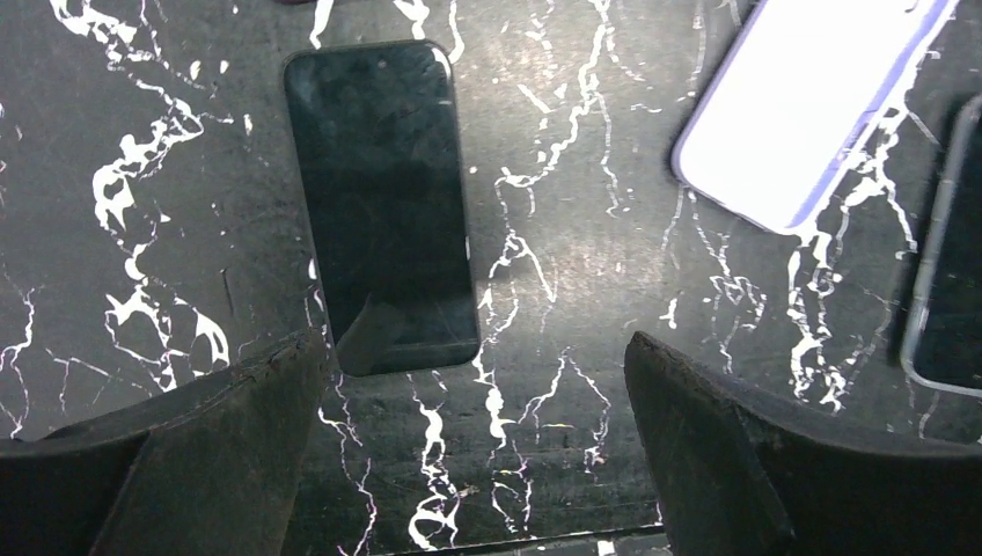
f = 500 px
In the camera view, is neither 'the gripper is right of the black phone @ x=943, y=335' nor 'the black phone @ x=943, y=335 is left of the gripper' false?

no

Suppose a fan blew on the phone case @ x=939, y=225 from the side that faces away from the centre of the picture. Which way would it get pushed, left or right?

left

